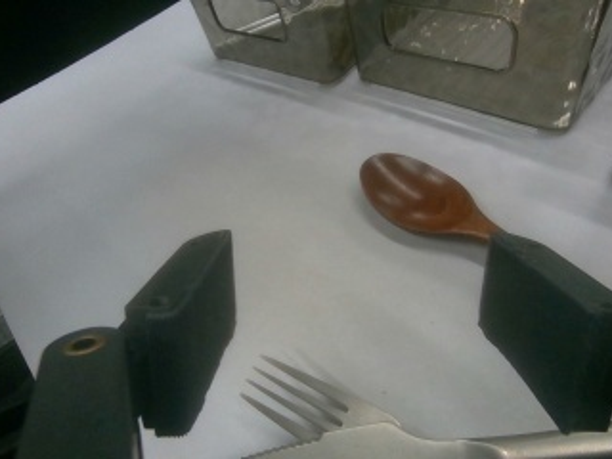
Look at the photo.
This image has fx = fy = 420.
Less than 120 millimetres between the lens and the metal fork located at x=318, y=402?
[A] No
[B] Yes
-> A
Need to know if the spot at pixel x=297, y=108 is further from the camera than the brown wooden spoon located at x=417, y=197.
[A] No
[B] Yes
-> B
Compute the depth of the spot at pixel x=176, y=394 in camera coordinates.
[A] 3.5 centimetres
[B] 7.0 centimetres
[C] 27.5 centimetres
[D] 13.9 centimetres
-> B
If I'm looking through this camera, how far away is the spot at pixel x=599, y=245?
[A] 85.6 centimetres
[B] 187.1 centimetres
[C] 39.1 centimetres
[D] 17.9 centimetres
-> D
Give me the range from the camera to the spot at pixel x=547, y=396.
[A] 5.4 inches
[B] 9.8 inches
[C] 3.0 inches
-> C
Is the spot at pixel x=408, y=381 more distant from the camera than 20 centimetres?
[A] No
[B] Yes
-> A
